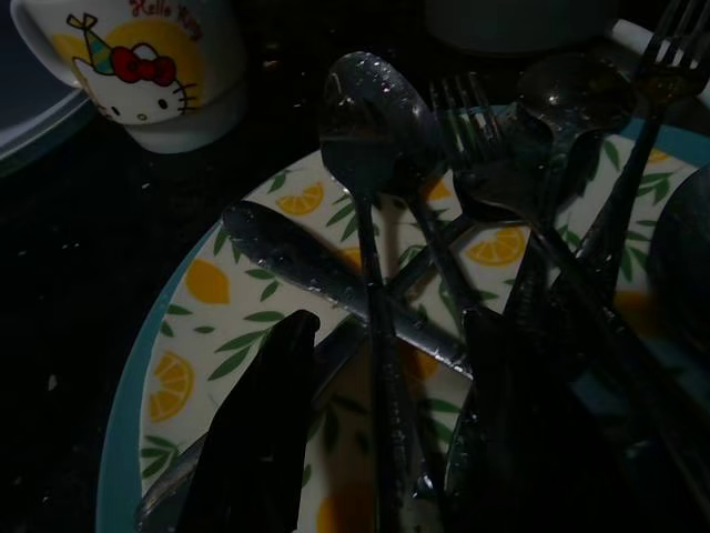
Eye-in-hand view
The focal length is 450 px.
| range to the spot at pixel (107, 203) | 9 inches |
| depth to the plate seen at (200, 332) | 6 inches |
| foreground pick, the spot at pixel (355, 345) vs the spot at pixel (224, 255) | The spot at pixel (355, 345) |
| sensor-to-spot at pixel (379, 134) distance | 6 inches |
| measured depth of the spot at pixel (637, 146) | 6 inches |
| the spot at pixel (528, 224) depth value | 6 inches |
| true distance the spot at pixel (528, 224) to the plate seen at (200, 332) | 4 inches |
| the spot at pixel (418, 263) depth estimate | 6 inches |
